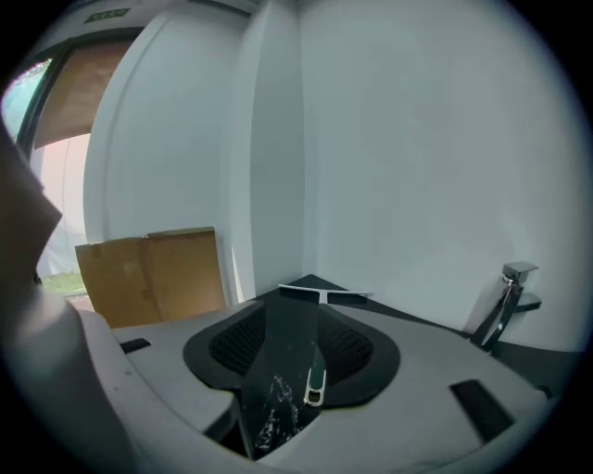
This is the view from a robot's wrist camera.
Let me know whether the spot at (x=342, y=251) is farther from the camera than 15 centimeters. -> Yes.
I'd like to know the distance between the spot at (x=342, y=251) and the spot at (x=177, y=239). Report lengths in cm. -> About 65.2 centimeters.
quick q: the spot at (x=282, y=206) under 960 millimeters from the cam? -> Yes.
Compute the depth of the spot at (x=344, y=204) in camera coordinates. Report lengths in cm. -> About 32.1 centimeters.
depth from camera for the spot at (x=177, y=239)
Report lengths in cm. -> About 49.7 centimeters.
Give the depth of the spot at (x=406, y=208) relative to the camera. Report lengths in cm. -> About 22.4 centimeters.
